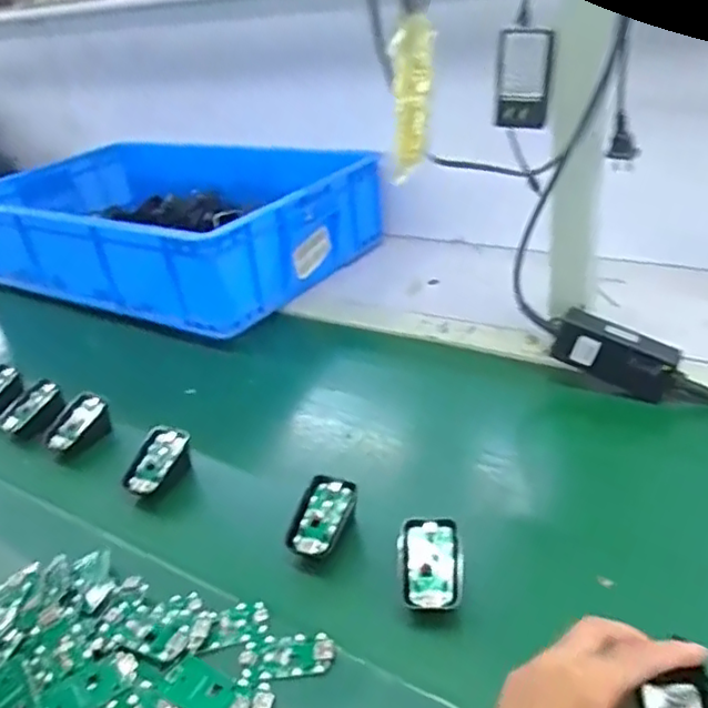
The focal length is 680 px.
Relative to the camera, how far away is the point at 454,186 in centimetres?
107.6

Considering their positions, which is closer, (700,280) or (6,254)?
(700,280)

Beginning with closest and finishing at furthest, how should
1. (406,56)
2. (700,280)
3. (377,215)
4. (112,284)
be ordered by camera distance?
(406,56)
(700,280)
(112,284)
(377,215)

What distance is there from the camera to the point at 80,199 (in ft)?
4.666

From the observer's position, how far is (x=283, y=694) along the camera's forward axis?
17.63 inches

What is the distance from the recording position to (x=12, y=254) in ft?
3.635

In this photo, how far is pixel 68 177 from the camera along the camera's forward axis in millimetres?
1402

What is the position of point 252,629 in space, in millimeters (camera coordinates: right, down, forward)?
(-74, 200, 492)

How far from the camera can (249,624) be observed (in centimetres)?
49.6

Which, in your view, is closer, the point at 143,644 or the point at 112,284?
the point at 143,644

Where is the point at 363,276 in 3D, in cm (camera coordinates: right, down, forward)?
(1.4, -11.7, 103.0)

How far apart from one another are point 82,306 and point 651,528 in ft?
2.901

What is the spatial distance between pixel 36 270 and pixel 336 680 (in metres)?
0.911

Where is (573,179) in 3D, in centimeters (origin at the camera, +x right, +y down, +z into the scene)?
(20.5, -16.3, 63.4)

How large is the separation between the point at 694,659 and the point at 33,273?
1082 mm

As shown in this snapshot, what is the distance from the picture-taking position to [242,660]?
469 millimetres

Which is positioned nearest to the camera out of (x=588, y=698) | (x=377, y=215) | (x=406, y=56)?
(x=406, y=56)

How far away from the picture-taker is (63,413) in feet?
2.427

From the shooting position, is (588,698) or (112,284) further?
(112,284)

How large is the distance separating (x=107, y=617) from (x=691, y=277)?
751mm

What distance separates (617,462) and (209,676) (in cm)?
44.4

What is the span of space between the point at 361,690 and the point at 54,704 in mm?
201

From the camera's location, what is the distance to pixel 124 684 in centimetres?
45.5
